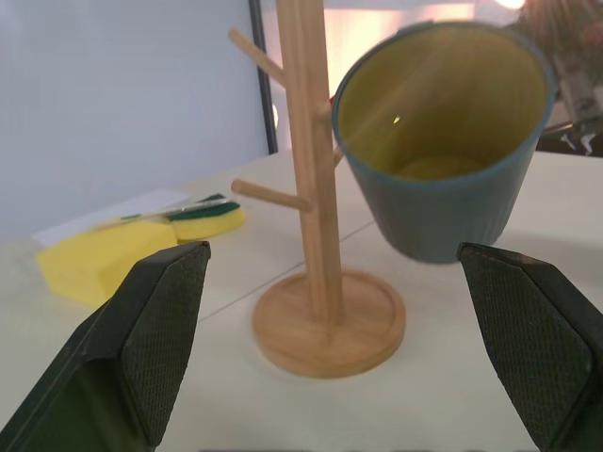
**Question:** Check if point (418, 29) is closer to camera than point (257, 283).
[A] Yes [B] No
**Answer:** [A] Yes

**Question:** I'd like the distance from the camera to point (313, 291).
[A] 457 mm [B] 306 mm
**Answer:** [B] 306 mm

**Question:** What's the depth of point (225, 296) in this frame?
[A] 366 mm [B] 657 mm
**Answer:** [A] 366 mm

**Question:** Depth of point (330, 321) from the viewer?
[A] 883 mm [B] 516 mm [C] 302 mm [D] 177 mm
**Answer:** [C] 302 mm

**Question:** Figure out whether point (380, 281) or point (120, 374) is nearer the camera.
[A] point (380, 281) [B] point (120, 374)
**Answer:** [B] point (120, 374)

